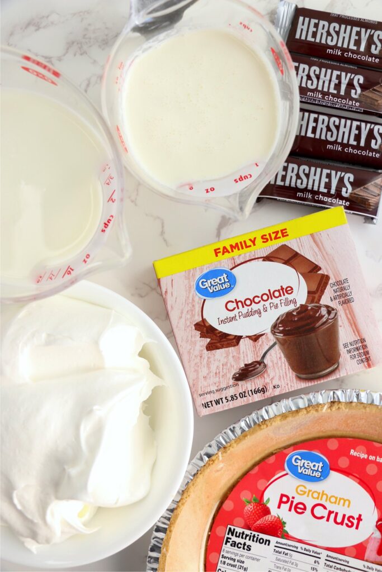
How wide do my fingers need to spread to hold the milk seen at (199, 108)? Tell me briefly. Close to 9.1 centimetres.
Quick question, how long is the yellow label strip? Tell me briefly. 12.5 centimetres, roughly.
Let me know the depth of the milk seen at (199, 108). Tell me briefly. Approximately 44.6 centimetres.
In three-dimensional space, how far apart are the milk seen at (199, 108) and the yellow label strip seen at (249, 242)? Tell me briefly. About 9.7 centimetres apart.
